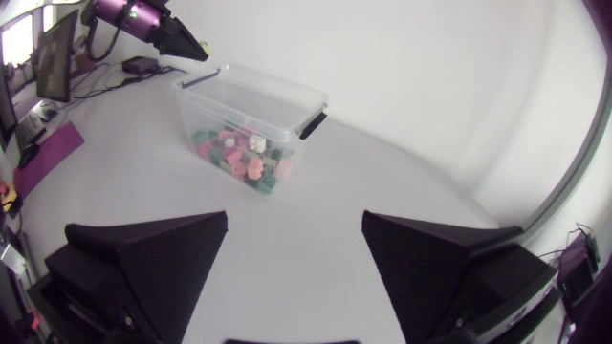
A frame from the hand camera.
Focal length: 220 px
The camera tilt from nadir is 47°.
